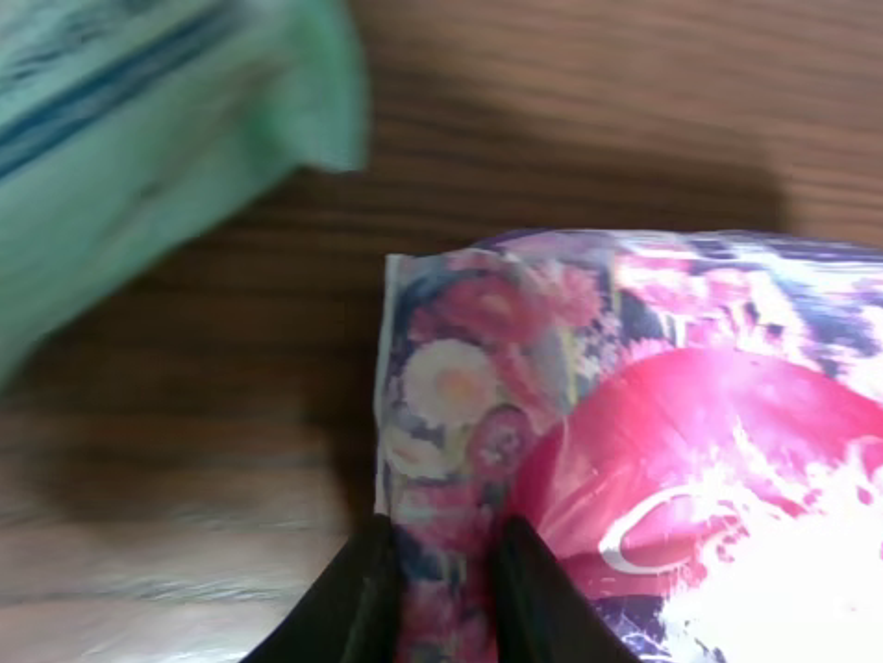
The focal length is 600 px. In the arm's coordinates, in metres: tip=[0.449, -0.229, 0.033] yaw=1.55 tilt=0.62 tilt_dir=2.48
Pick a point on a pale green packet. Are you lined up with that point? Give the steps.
Pale green packet: at (93, 121)
Spot straight below the gripper: (435, 547)
Offset right in the image: about -0.052 m
Offset up in the image: about 0.070 m
Image right, in the arm's axes = (cos(yaw), sin(yaw)) = (cos(1.55), sin(1.55)) = (0.021, 1.000)
Image up, in the arm's axes = (-sin(yaw), cos(yaw)) = (-1.000, 0.021)
Move = offset right * image right + offset up * image up = -0.052 * (0.021, 1.000) + 0.070 * (-1.000, 0.021) = (-0.071, -0.051) m
New position = tip + move = (0.449, -0.229) + (-0.071, -0.051) = (0.378, -0.280) m
Distance to move = sqrt((-0.071)^2 + (-0.051)^2) = 0.087 m
Lined up (within 0.02 m)? 0.087 >= 0.02, so no
